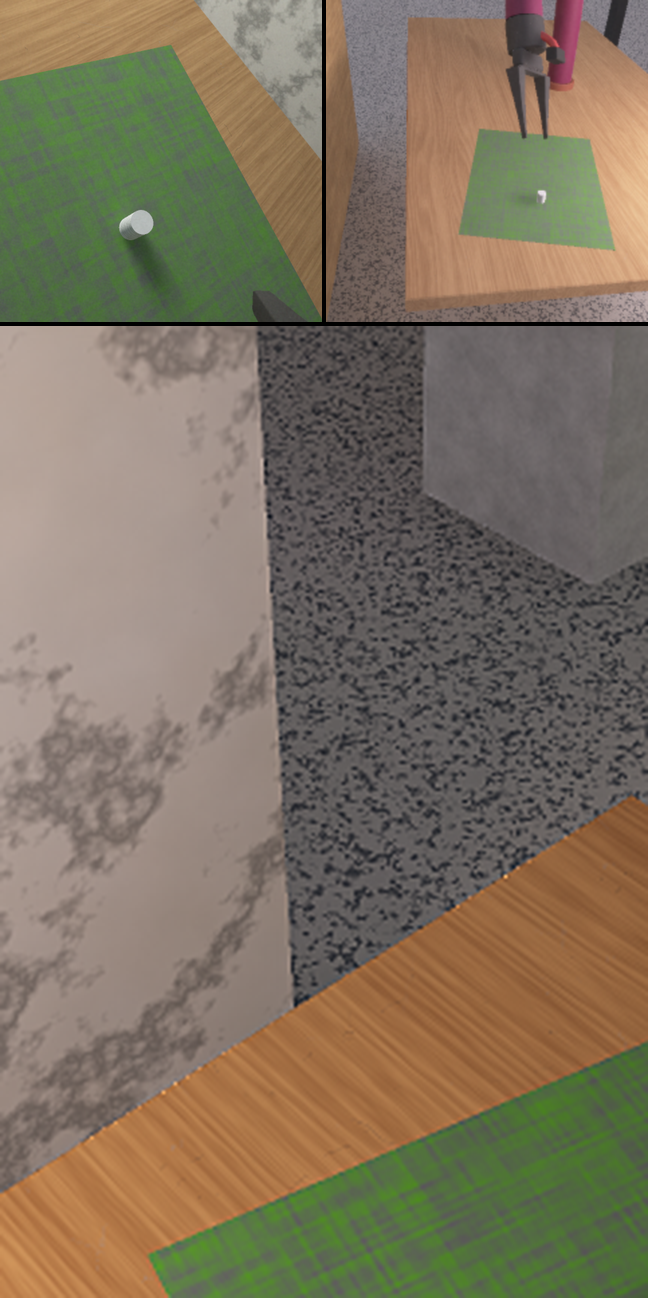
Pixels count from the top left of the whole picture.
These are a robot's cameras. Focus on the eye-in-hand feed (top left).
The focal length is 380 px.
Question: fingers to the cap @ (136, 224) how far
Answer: 100 mm

